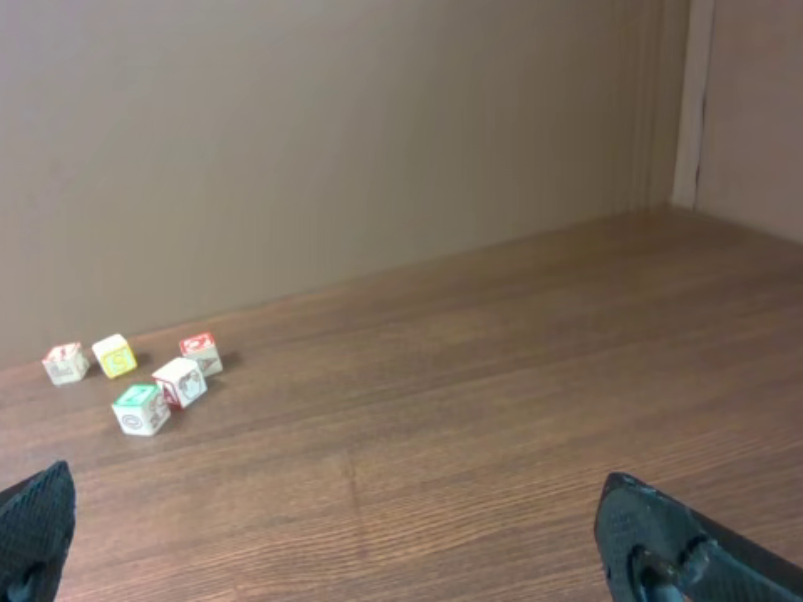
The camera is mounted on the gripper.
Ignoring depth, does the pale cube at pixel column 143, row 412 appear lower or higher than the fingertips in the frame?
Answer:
The pale cube at pixel column 143, row 412 is higher in the frame.
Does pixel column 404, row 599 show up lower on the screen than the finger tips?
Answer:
Yes.
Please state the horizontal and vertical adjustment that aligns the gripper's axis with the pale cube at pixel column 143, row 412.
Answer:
You'd move 15.7 cm to the left and 19.1 cm down.
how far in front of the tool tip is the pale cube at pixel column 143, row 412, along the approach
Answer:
28.4 cm or so.
